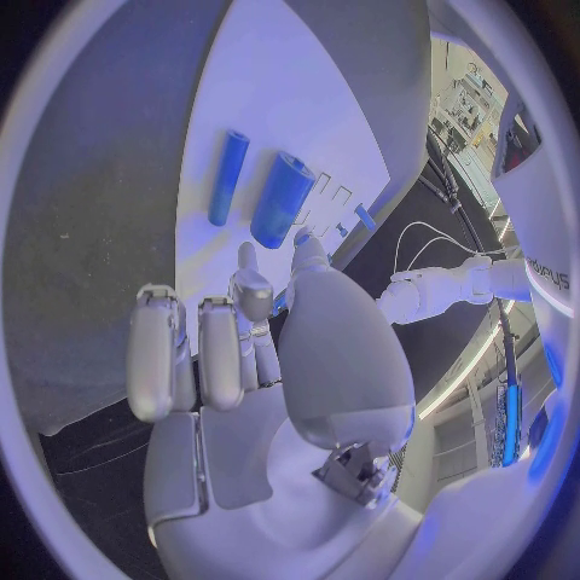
In this image, the point at (231, 265) is behind the point at (261, 135) by roughly 8.4 centimetres.
The straight-line distance between the point at (231, 265) and the point at (261, 135) is 11.3 centimetres.
Looking through the camera, the point at (160, 185) is about 7.4 centimetres away.
The camera sees the point at (202, 271) at a depth of 14.9 centimetres.
Between the point at (251, 181) and the point at (214, 121), the distance is 5.1 centimetres.
From the camera's viewpoint, the closer of the point at (300, 189) and the point at (214, 121) is the point at (214, 121).
Along the camera's viewing axis, the point at (251, 181) is 11.5 centimetres out.
